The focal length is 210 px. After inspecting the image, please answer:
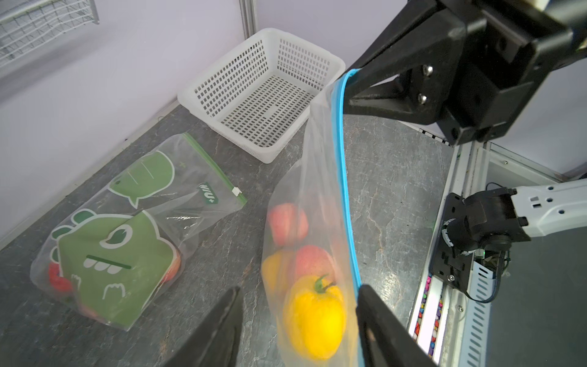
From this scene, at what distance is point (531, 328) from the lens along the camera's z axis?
1.239 feet

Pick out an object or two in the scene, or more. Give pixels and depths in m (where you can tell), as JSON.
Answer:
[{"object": "blue zipper", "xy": [342, 177]}, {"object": "white perforated basket", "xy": [264, 91], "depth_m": 0.611}, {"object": "peach", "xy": [287, 222]}, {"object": "yellow bell pepper", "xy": [312, 317]}]

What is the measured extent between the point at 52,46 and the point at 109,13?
115 mm

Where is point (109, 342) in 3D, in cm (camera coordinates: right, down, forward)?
(-30.3, 24.6, 33.3)

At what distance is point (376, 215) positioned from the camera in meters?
0.460

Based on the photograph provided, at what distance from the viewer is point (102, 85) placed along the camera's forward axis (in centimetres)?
43.9

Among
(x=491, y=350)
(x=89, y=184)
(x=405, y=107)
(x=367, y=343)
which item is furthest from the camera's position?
(x=89, y=184)

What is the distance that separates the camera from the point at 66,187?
0.450 meters

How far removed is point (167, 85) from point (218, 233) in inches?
16.35

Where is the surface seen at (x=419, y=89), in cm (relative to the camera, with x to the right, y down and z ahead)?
(7.6, -5.3, 12.8)

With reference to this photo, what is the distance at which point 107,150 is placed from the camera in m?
0.498

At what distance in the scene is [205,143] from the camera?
519mm

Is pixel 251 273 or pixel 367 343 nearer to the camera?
pixel 367 343

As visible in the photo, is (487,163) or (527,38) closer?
(527,38)

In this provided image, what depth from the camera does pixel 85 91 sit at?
0.424 m

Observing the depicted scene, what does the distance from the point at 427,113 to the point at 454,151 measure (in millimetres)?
546

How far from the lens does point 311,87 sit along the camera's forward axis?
2.025 ft

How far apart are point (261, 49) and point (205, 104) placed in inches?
8.99
